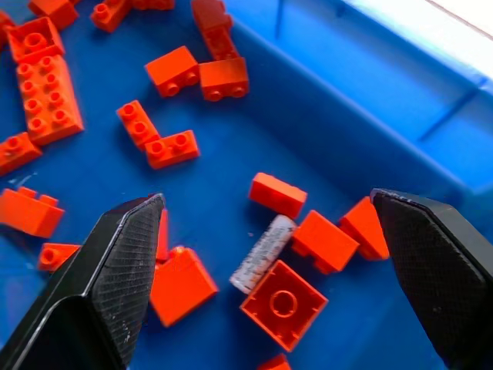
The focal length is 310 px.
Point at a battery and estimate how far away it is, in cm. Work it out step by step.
Location: (276, 237)
Edge pixels: (238, 287), (290, 219)
Size in pixels = √((290 − 238)² + (287 − 219)²) = 86 px
Actual size ≈ 4.4 cm
Depth = focal length × actual size / size in pixels = 310 × 4.4 / 86 = 15.9 cm
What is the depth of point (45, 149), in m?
0.20
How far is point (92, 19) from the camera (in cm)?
21.9
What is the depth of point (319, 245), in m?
0.15
